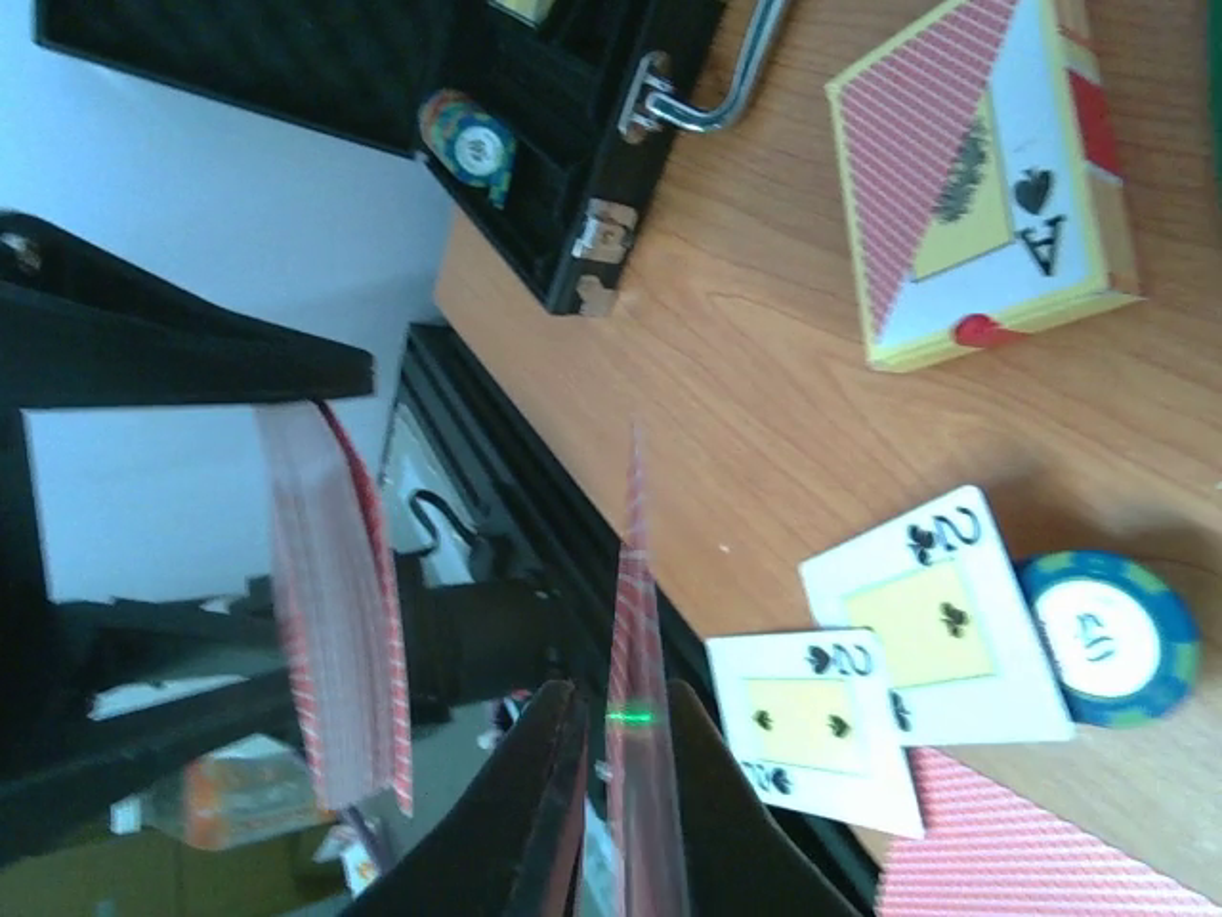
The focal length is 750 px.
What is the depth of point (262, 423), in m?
0.124
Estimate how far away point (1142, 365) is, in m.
0.179
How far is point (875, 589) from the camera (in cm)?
23.2
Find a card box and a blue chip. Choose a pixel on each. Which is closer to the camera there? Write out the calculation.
Card box: pixel (984, 182), depth ≈ 19.0 cm
Blue chip: pixel (1108, 640), depth ≈ 16.6 cm
Comparison: 16.6 < 19.0
Closer: blue chip
